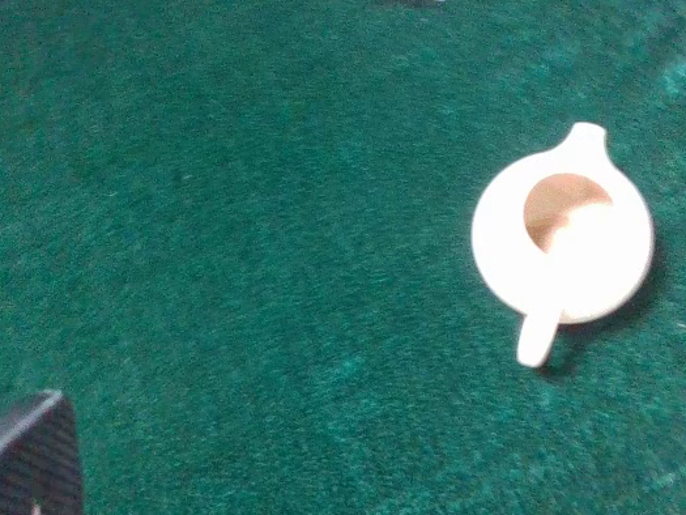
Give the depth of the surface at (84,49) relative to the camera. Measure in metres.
0.502 m.
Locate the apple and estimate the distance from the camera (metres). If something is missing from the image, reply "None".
None
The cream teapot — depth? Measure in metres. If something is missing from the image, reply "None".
0.430 m.
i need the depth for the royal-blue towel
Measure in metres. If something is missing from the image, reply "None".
None
